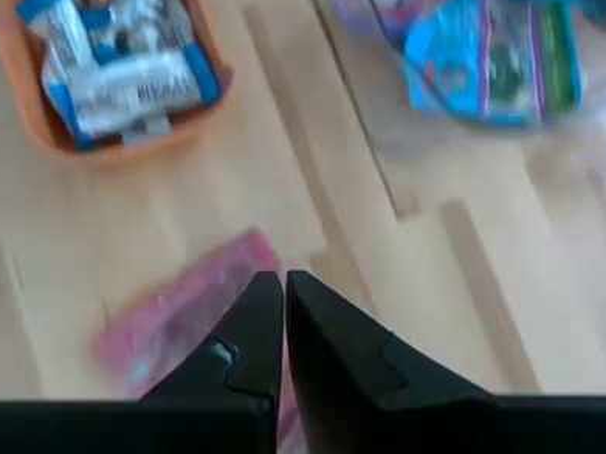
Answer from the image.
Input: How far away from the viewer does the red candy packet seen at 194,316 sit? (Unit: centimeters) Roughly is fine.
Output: That's 28 cm.
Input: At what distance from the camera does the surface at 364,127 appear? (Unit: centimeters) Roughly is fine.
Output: Depth: 31 cm.
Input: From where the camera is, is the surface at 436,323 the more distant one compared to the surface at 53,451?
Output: Yes.
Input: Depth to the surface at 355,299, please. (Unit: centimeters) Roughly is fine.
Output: Roughly 30 cm from the viewpoint.
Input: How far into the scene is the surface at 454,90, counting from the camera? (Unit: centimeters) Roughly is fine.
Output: 28 cm from the camera.
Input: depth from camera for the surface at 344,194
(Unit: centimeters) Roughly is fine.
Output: Its depth is about 30 cm.
